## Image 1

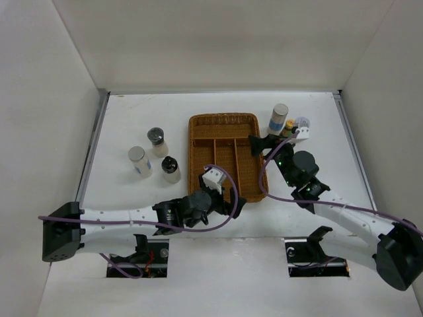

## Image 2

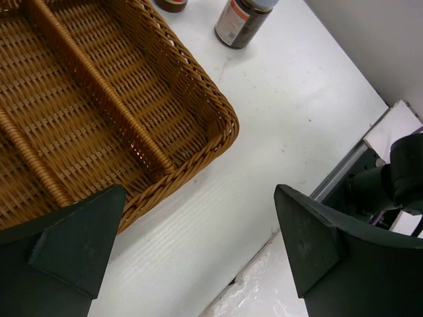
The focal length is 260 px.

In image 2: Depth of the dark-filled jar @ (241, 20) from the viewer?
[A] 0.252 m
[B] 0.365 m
[B]

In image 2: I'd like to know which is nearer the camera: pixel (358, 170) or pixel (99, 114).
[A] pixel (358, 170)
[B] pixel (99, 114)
[B]

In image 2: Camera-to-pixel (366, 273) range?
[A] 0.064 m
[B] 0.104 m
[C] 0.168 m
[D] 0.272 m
[A]

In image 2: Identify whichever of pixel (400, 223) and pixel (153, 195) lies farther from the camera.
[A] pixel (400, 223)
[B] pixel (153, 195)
[A]

